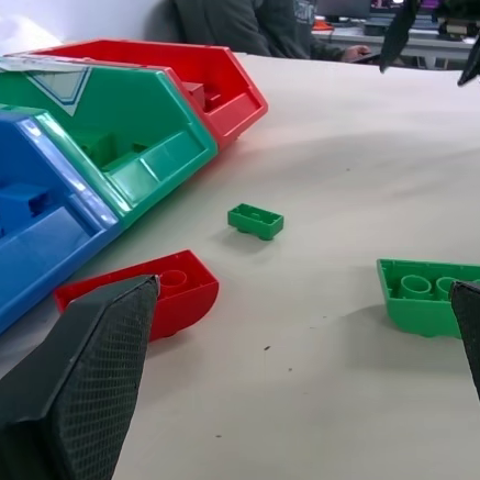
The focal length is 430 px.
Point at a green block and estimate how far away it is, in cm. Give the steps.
Position in the image: (250, 220)
Opposite edges: (229, 214), (281, 230)
Size in the image = sqrt((281 - 229)^2 + (230 - 214)^2) = 54 px
Actual size ≈ 3.3 cm
Depth = focal length * actual size / size in the image = 430 * 3.3 / 54 = 26.3 cm
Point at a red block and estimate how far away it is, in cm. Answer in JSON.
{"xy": [188, 285], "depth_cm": 18.9}
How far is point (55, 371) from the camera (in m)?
0.062
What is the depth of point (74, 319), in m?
0.073
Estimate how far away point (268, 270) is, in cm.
23.4
